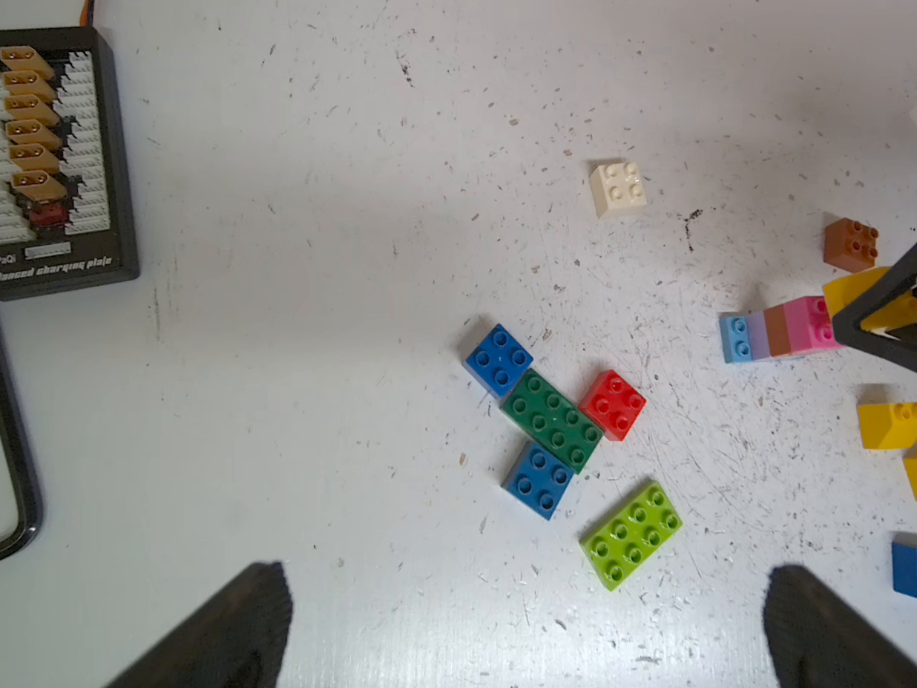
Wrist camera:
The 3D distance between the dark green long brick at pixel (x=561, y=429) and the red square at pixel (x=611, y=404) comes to four centimetres.
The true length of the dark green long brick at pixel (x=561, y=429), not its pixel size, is six centimetres.
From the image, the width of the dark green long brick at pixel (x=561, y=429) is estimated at three centimetres.
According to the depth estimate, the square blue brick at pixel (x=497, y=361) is thirty-one centimetres from the camera.
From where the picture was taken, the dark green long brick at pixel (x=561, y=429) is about thirty-one centimetres away.
